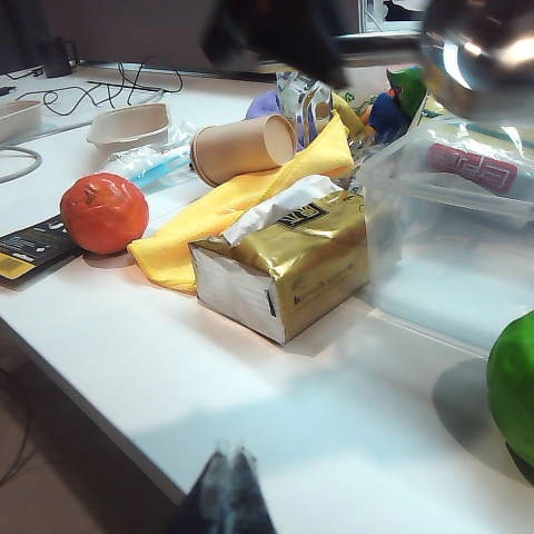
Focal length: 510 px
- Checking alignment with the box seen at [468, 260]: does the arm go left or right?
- Right.
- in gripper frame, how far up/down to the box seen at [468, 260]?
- 33 mm down.
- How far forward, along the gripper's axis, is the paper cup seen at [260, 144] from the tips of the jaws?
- 433 mm.
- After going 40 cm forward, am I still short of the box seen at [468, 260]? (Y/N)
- N.
